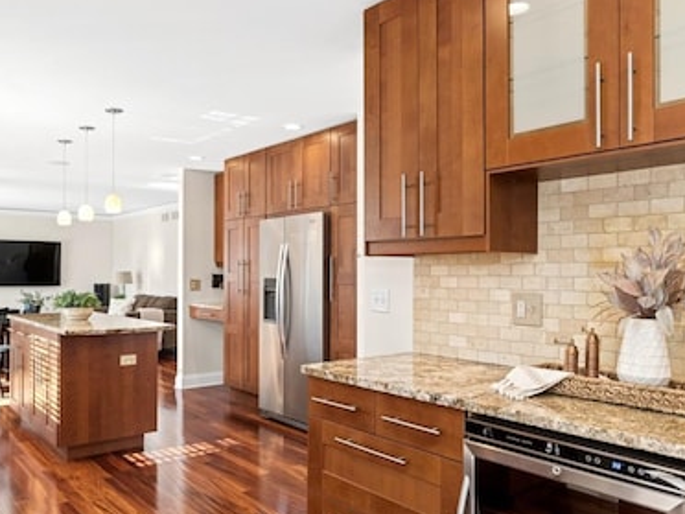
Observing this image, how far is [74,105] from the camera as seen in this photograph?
4299 mm

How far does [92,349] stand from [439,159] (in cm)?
284

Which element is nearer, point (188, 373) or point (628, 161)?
point (628, 161)

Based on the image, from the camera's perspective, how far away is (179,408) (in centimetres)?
554

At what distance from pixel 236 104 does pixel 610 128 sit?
2.95 m

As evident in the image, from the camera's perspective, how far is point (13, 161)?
21.2 feet

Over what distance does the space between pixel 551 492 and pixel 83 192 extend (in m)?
8.47

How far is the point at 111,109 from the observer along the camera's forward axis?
14.4ft

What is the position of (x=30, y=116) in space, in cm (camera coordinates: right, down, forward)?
(-238, -106, 461)

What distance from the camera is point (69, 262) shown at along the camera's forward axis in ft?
37.7

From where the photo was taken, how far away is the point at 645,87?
179 centimetres

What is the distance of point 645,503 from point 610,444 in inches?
5.6

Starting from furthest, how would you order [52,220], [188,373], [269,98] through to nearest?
[52,220]
[188,373]
[269,98]

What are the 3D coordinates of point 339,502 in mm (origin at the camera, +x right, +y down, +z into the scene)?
(-12, 887, 2197)

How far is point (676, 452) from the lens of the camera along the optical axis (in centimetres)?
133

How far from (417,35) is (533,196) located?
789 millimetres

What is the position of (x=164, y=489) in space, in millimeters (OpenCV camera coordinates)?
(-1032, 1346, 3490)

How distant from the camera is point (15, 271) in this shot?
10843mm

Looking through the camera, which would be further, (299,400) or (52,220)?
(52,220)

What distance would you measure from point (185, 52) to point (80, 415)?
95.7 inches

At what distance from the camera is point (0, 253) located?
10.7m

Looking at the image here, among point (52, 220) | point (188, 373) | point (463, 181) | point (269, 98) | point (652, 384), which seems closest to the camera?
point (652, 384)
